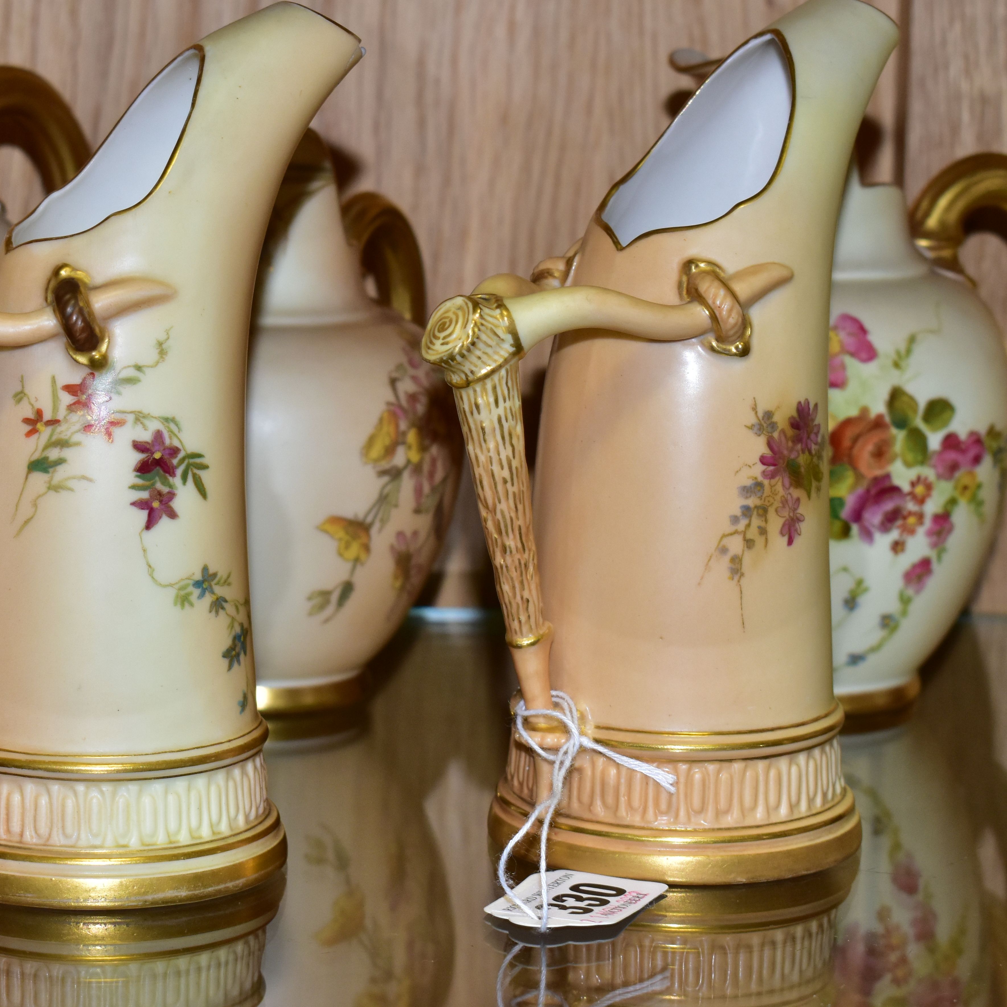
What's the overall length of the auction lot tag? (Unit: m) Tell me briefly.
Around 0.037m, longest side.
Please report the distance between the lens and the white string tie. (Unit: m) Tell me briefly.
It's roughly 0.619m from the lens.
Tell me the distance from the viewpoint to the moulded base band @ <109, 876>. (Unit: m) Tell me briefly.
Somewhere near 0.599m.
